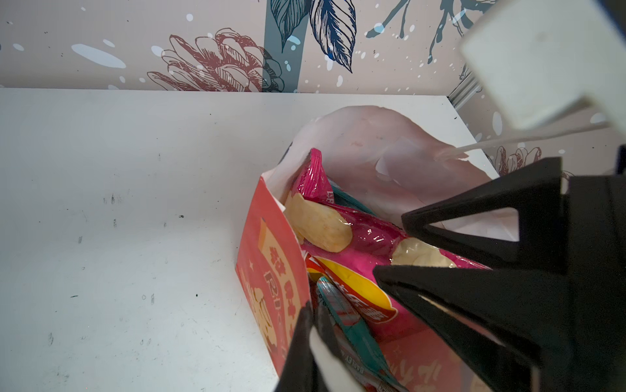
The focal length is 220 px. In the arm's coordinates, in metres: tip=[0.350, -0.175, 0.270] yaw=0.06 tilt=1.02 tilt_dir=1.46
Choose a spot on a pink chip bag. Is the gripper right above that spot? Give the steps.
Pink chip bag: pixel (355, 237)
Spot straight below the gripper: (286, 323)
Offset right in the image ≈ 0.049 m
Offset up in the image ≈ 0.053 m
Image right, in the arm's axes = (cos(yaw), sin(yaw)) = (cos(0.06), sin(0.06)) = (0.998, 0.060)
Image up, in the arm's axes = (-sin(yaw), cos(yaw)) = (-0.060, 0.998)
Move = offset right × image right + offset up × image up = 0.049 × (0.998, 0.060) + 0.053 × (-0.060, 0.998) = (0.046, 0.056) m
New position = tip + move = (0.350, -0.175) + (0.046, 0.056) = (0.396, -0.119) m
Length of the move = √(0.046² + 0.056²) = 0.072 m
Lined up (within 0.02 m)? 0.072 ≥ 0.02, so no
